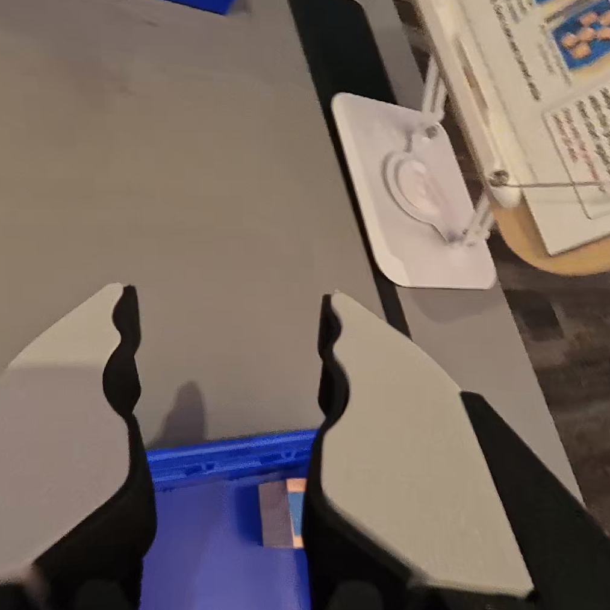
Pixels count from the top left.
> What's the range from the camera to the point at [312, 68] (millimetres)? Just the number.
540
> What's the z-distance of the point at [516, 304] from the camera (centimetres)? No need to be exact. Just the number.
191
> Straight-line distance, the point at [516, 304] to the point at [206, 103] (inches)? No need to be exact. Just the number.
67
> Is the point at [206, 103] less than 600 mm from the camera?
Yes.
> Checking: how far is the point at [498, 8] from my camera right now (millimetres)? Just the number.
391
